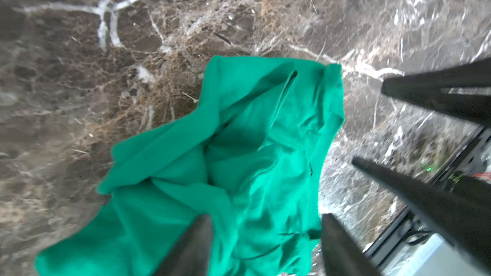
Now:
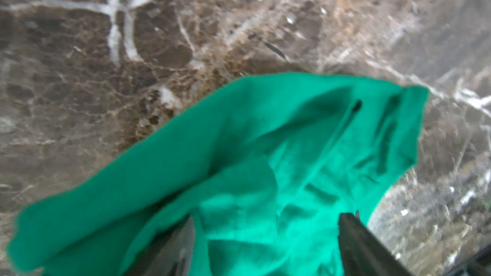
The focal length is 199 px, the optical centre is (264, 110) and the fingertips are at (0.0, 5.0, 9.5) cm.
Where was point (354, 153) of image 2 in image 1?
[301, 114]
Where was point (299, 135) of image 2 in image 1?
[259, 98]
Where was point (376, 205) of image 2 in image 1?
[323, 159]
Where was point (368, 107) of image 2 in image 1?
[304, 78]
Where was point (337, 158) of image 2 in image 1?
[288, 116]
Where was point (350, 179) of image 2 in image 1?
[300, 135]
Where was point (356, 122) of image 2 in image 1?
[297, 89]
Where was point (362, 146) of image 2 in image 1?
[305, 108]
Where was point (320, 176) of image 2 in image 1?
[278, 131]
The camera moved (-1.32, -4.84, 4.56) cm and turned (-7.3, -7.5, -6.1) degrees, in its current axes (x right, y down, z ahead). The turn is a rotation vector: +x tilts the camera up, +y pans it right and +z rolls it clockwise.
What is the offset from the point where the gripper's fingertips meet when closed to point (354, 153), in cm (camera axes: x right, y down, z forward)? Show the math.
Same point in image 1: (301, 114)
Lens distortion: small
Without the rotation = (301, 114) rotated by (7.3, 7.5, 6.1) degrees = (330, 94)
Disparity in y = 94 − 153 = -59 px
Pixels from centre = 94 − 110 = -16 px
Depth = (focal length × move down − pixels from centre × move ahead) / disparity = (199 × (-4.84) − (-16) × 4.56) / (-59) = (-963.16 − (-72.96)) / (-59) = -890.2 / (-59) = 15.1 cm
Right of the camera ≈ 6.9 cm
Down from the camera ≈ 3.1 cm
From the fingertips = (right, down, depth) − fingertips = (6.9, 3.1, 15.1) − (0.0, 5.0, 9.5) = (6.9, -1.9, 5.6) cm
Between the fingers? no
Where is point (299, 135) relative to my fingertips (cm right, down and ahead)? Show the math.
Same point in image 1: (259, 98)
Lens distortion: small
Without the rotation = (259, 98) rotated by (7.3, 7.5, 6.1) degrees = (288, 73)
Disparity in y = 73 − 135 = -62 px
Pixels from centre = 73 − 110 = -37 px
Depth = (focal length × move down − pixels from centre × move ahead) / disparity = (199 × (-4.84) − (-37) × 4.56) / (-62) = (-963.16 − (-168.72)) / (-62) = -794.44 / (-62) = 12.8 cm
Right of the camera = (x − centre x) × depth / focal length = (299 − 264) × 12.8 / 199 = 2.3 cm
Down from the camera = (y − centre y) × depth / focal length = (135 − 110) × 12.8 / 199 = 1.6 cm
From the fingertips = (right, down, depth) − fingertips = (2.3, 1.6, 12.8) − (0.0, 5.0, 9.5) = (2.3, -3.4, 3.3) cm
Between the fingers? no
